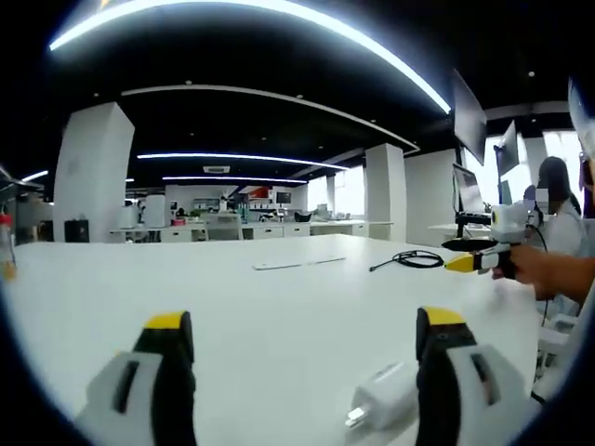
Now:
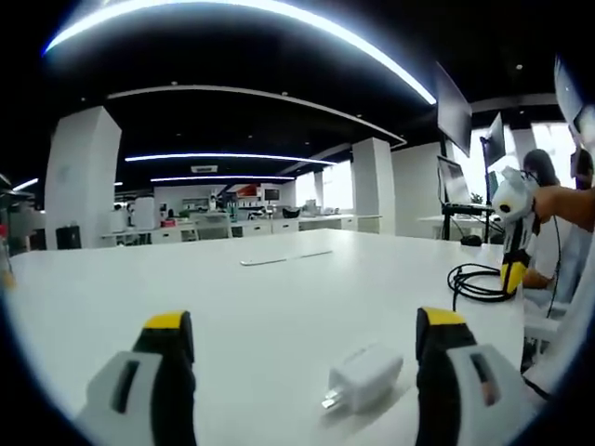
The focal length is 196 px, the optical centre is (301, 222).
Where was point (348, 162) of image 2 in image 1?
[360, 167]
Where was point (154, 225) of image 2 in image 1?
[164, 223]
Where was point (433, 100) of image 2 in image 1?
[449, 107]
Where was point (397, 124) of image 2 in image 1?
[411, 131]
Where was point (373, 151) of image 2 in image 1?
[386, 157]
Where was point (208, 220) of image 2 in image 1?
[219, 221]
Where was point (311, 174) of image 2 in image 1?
[324, 178]
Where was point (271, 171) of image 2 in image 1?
[284, 174]
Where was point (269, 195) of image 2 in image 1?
[280, 198]
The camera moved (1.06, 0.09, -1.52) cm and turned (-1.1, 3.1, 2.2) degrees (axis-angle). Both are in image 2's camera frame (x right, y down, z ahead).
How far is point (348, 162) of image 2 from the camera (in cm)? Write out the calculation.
Match in image 1: (360, 167)
Lens distortion: small
Corrected for the turn = (360, 167) rotated by (1.1, -3.1, -2.2) degrees = (347, 162)
Disparity in x = 347 - 348 = -1 px, too small to triangulate
Depth ≈ 605.6 cm
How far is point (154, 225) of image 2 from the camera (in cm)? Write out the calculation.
Match in image 1: (164, 223)
Lens distortion: too large to triangulate
Depth ≈ 194.2 cm
